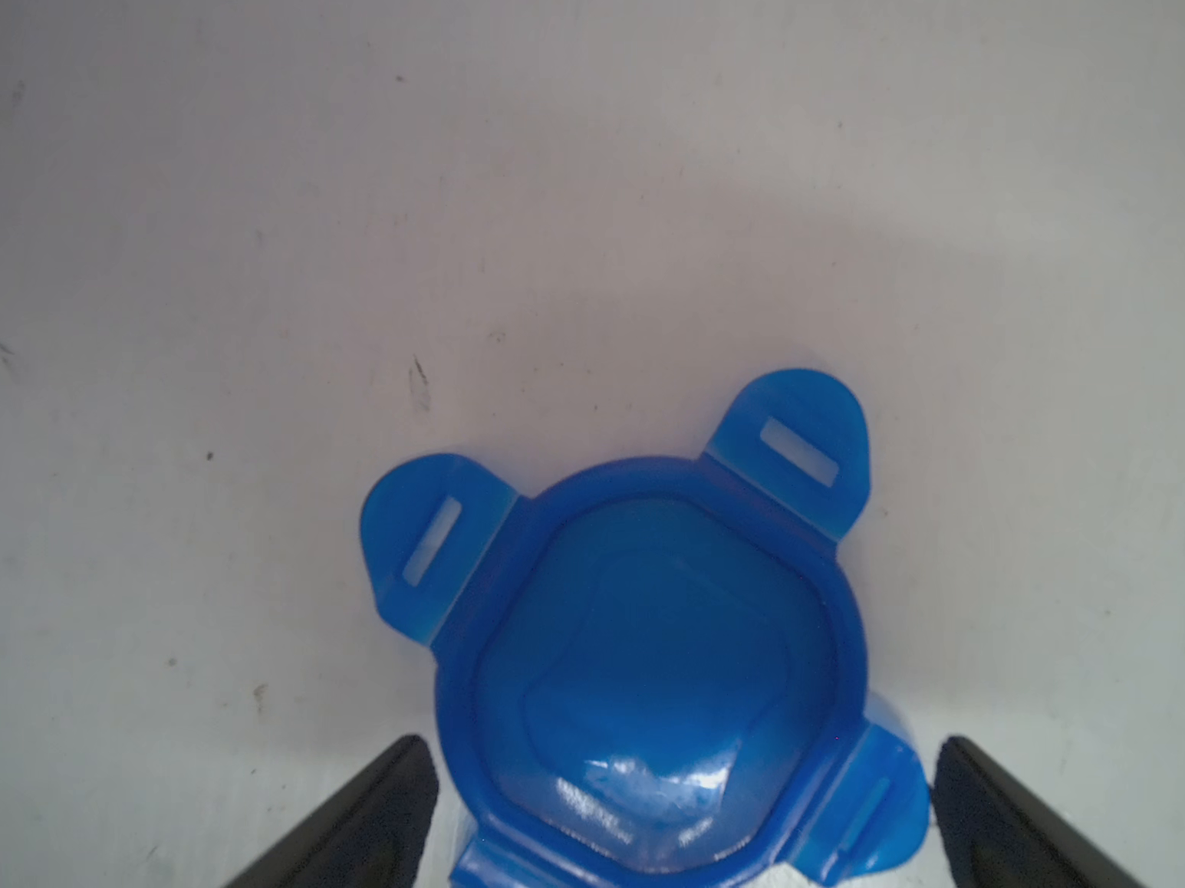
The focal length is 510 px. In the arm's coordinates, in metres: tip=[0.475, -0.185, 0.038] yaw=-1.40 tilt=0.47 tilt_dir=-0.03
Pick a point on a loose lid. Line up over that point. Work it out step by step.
Loose lid: pixel (663, 652)
Where the gripper would land: (656, 736)
Gap right in the picture ≈ 0.003 m
Gap up in the picture ≈ 0.015 m
Picture right, in the arm's axes = (cos(yaw), sin(yaw)) = (cos(-1.40), sin(-1.40)) = (0.170, -0.985)
Picture up, in the arm's axes = (-sin(yaw), cos(yaw)) = (0.985, 0.170)
Move = gap right × picture right + gap up × picture up = 0.003 × (0.170, -0.985) + 0.015 × (0.985, 0.170) = (0.015, 0.000) m
Goal = tip + move = (0.475, -0.185) + (0.015, 0.000) = (0.490, -0.185) m
Distance to move = √(0.015² + 0.000²) = 0.015 m
Lined up already (within 0.02 m)? 0.015 < 0.02, so yes
